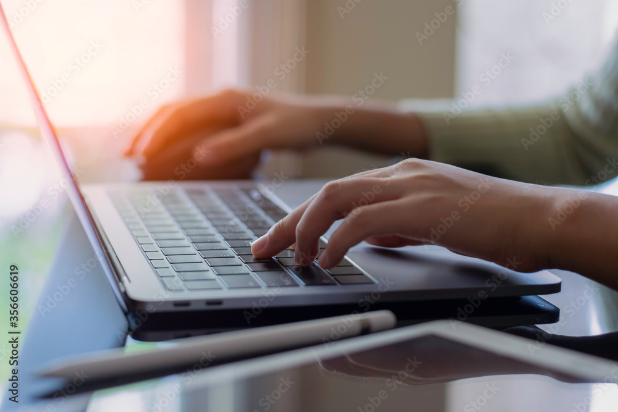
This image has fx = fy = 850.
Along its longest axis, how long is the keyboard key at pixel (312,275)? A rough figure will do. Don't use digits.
three centimetres

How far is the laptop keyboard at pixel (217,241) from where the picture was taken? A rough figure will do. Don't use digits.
fifty centimetres

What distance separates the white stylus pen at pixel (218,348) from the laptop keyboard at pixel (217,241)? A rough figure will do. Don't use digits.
fifteen centimetres

